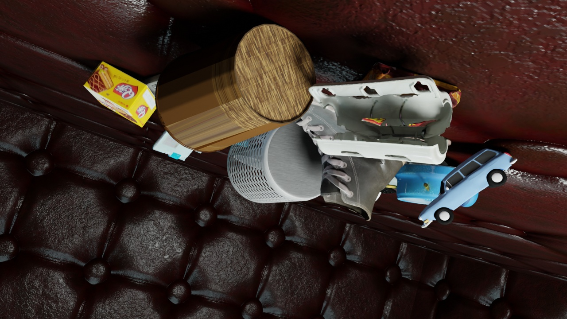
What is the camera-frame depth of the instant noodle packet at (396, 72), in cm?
46.2
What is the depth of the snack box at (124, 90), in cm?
77.5
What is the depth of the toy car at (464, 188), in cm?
57.1
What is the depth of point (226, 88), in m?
0.40
